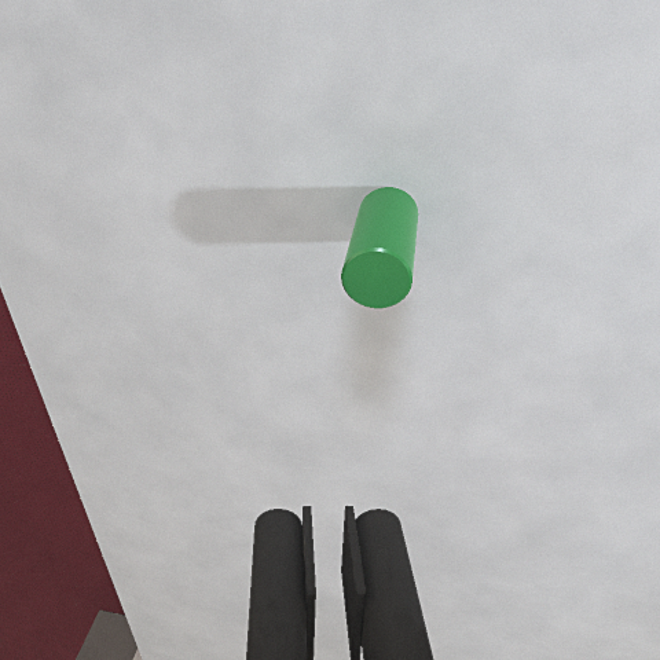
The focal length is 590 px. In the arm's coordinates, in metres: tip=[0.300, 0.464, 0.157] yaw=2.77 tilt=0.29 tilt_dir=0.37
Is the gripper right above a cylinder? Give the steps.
Cylinder: pixel (381, 249)
Going straight down, the gripper lands at: (378, 258)
Gap right in the picture ≈ 0.000 m
Gap up in the picture ≈ 0.003 m
Picture right, in the arm's axes = (cos(yaw), sin(yaw)) = (cos(2.77), sin(2.77)) = (-0.932, 0.363)
Picture up, in the arm's axes = (-sin(yaw), cos(yaw)) = (-0.363, -0.932)
Move = gap right * picture right + gap up * picture up = 0.000 * (-0.932, 0.363) + 0.003 * (-0.363, -0.932) = (-0.001, -0.003) m
Target = tip + move = (0.300, 0.464) + (-0.001, -0.003) = (0.299, 0.461) m
Length of the move = sqrt((-0.001)^2 + (-0.003)^2) = 0.003 m
Lined up (within 0.02 m)? 0.003 < 0.02, so yes
